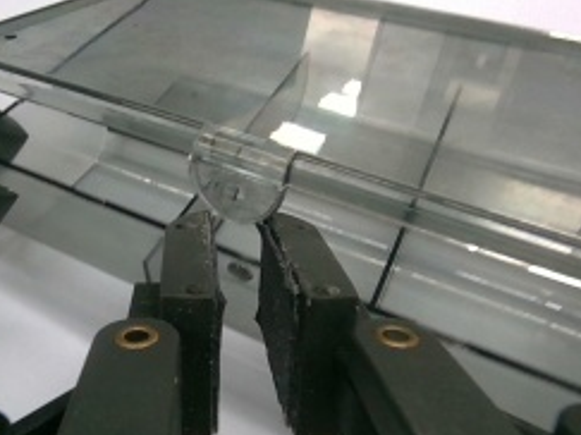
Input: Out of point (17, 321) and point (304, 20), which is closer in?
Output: Point (17, 321).
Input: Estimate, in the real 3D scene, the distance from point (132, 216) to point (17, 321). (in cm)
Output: 6.8 centimetres.
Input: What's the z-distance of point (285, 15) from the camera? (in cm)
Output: 20.5 centimetres.
